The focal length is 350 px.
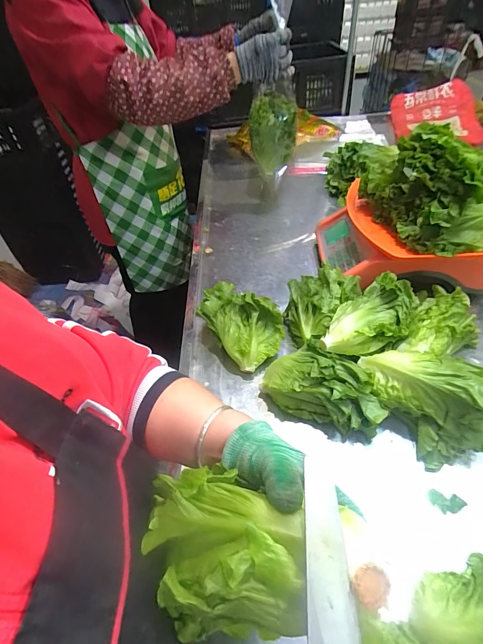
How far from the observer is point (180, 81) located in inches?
28.74

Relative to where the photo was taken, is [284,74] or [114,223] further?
[114,223]

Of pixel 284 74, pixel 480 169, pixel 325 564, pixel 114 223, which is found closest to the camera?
pixel 325 564

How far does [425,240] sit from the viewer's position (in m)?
0.578

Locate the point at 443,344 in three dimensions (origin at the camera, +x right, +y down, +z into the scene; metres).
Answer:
(0.310, 0.034, 0.536)

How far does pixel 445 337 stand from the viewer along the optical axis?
0.542 m

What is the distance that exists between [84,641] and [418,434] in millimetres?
432

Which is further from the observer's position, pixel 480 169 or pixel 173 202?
pixel 173 202

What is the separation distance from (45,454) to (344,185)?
99.4 cm

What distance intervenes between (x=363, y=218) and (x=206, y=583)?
66.8cm

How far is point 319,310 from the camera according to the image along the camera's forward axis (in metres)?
0.568

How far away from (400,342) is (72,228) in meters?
1.837

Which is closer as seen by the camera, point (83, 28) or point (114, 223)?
point (83, 28)

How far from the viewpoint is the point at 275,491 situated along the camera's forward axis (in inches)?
8.73

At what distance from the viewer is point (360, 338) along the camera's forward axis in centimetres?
50.2

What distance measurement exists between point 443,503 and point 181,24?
2240 millimetres

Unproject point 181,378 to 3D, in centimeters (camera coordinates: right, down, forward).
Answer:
(-6.4, 6.1, 37.2)

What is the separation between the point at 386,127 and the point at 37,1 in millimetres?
1325

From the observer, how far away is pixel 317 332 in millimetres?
566

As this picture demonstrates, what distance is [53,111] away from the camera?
0.840 meters

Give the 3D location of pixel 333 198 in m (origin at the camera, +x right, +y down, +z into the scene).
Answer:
(0.266, -0.357, 1.011)

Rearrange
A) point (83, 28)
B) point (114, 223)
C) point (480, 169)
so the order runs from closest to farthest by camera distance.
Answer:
point (480, 169) → point (83, 28) → point (114, 223)

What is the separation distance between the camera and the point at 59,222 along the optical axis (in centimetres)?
183.8
